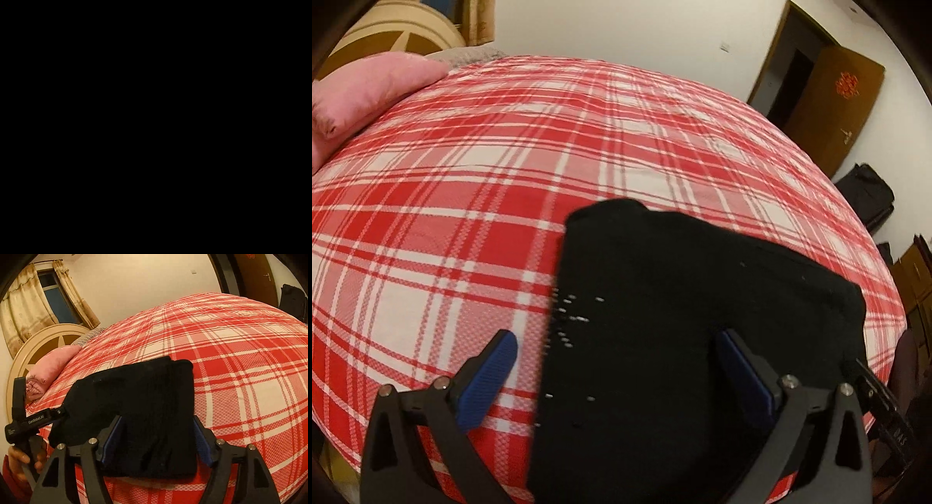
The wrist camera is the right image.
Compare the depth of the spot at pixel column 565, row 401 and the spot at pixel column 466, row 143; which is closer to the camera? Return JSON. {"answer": "spot at pixel column 565, row 401"}
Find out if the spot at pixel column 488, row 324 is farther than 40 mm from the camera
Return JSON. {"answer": true}
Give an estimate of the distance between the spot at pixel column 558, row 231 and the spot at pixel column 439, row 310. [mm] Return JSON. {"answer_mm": 87}
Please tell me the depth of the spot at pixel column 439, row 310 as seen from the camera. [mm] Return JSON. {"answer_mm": 100}
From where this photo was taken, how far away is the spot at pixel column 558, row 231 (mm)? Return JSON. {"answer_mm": 146}
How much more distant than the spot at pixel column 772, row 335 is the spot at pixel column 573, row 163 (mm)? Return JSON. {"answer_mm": 88}
